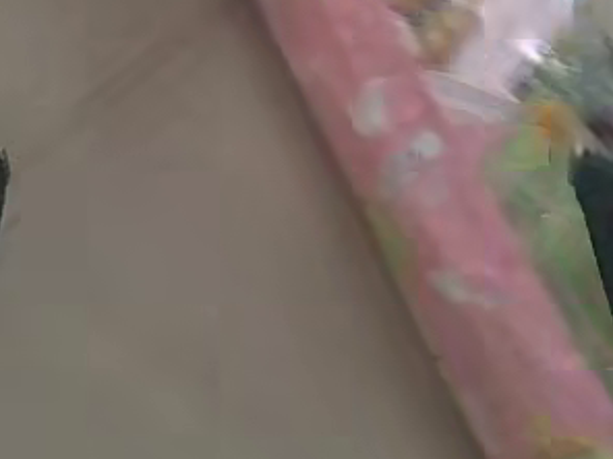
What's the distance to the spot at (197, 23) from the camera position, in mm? Maybe 196 mm.
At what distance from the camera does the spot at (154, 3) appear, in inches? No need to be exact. Around 8 in.
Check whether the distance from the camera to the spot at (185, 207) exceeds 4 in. Yes
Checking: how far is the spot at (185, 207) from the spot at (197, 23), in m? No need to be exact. approx 0.05 m
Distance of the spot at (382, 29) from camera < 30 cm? Yes
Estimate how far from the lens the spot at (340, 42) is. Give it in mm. Roughly 175 mm from the viewpoint.
